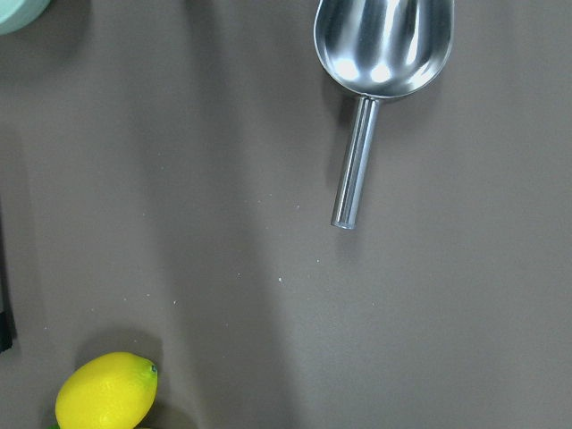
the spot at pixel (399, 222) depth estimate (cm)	35
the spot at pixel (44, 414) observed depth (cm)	40
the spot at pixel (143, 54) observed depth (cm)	35
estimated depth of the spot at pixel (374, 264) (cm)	36
